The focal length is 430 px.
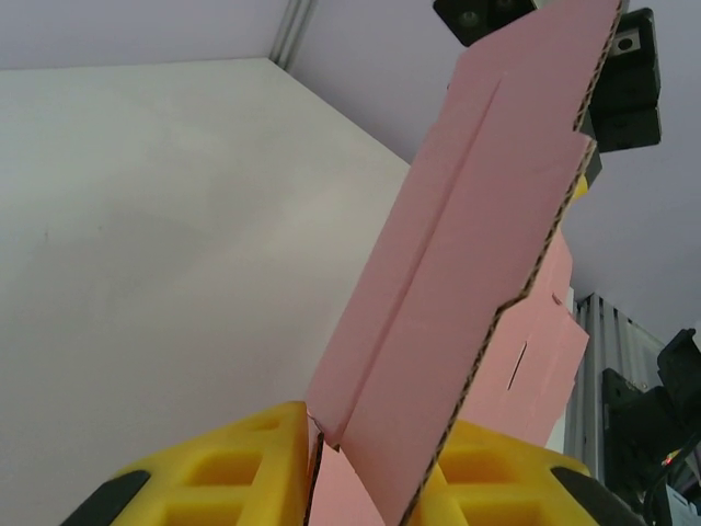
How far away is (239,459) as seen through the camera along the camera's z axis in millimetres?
71

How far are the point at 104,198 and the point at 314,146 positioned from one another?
33.7cm

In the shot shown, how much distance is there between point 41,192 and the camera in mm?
363

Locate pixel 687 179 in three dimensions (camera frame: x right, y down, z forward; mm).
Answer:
(494, -121, 616)

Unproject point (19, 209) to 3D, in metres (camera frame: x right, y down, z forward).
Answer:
(-0.263, -0.043, 0.342)

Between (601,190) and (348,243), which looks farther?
(601,190)

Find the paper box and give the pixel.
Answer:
(482, 219)

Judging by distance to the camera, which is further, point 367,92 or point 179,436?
point 367,92

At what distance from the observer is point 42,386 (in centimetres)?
26.3

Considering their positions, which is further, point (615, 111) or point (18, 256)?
point (18, 256)

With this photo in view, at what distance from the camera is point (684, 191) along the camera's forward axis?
2.048ft

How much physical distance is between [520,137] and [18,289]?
1.134 ft

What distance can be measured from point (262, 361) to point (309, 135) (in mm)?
428

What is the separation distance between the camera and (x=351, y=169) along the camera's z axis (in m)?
0.655

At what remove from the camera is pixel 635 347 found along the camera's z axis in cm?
67.8

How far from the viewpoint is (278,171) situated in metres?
0.557

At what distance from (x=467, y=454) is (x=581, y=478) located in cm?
1.7

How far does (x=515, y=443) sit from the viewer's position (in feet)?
0.236
